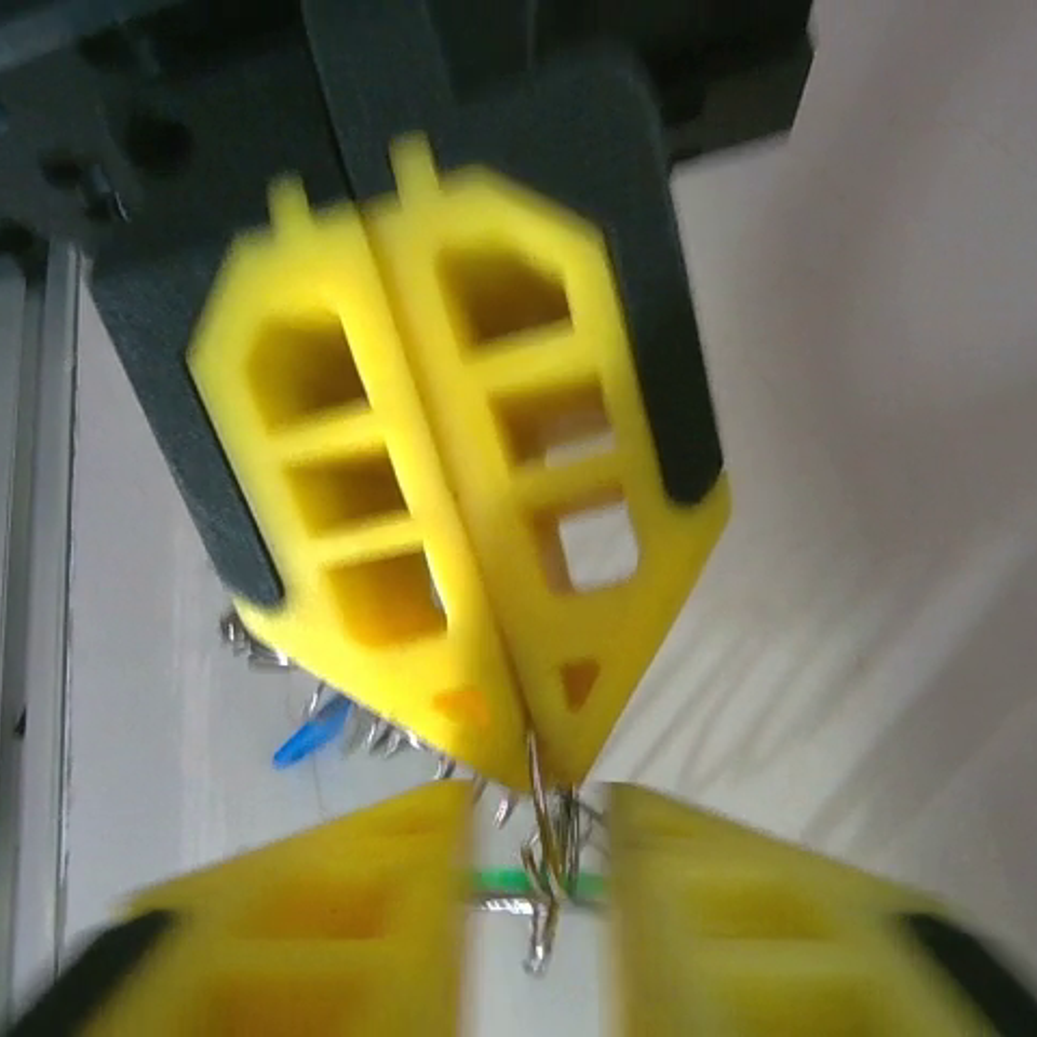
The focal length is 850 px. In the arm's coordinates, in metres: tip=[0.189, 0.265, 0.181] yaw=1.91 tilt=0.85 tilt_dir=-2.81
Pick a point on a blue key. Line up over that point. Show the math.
Blue key: at (305, 735)
Spot straight below the gripper: (541, 822)
Gap right in the picture ≈ -0.069 m
Gap up in the picture ≈ 0.032 m
Picture right, in the arm's axes = (cos(yaw), sin(yaw)) = (cos(1.91), sin(1.91)) = (-0.333, 0.943)
Picture up, in the arm's axes = (-sin(yaw), cos(yaw)) = (-0.943, -0.333)
Move = gap right · picture right + gap up · picture up = -0.069 · (-0.333, 0.943) + 0.032 · (-0.943, -0.333) = (-0.007, -0.076) m
Goal = tip + move = (0.189, 0.265) + (-0.007, -0.076) = (0.182, 0.189) m
Distance to move = √((-0.007)² + (-0.076)²) = 0.076 m
Lined up already (within 0.02 m)? 0.076 ≥ 0.02, so no
